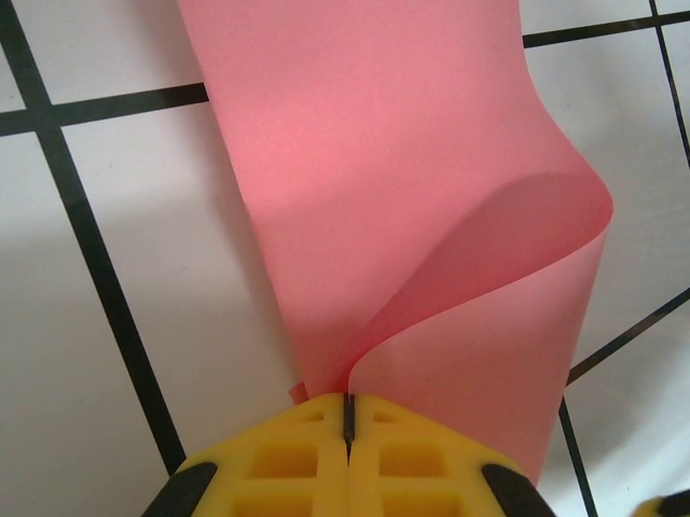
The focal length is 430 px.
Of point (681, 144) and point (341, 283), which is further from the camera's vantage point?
point (681, 144)

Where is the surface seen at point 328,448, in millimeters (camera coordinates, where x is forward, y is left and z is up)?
(68, 2, -30)

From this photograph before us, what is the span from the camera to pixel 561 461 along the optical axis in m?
0.126

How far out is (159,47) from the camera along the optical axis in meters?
0.083

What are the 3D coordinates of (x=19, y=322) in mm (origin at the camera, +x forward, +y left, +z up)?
(72, 55, -11)

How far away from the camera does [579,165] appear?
0.438ft

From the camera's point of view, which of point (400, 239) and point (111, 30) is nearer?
point (111, 30)

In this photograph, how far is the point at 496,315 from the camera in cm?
11.4

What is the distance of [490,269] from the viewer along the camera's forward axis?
11.5cm

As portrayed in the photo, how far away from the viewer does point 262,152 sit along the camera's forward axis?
0.291ft

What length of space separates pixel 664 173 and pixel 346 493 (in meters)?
0.166

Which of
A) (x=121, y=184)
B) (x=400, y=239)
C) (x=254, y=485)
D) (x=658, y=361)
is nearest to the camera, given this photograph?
(x=254, y=485)

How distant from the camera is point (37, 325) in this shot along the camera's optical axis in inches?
2.87

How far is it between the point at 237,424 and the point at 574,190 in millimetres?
118

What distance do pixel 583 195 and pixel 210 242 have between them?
0.377 ft

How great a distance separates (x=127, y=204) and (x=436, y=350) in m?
0.075

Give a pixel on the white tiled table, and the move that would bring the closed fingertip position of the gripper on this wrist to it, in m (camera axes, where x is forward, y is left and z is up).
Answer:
[97, 269], offset (-0.016, 0.046, 0.033)

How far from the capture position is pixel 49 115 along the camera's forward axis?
0.075 meters
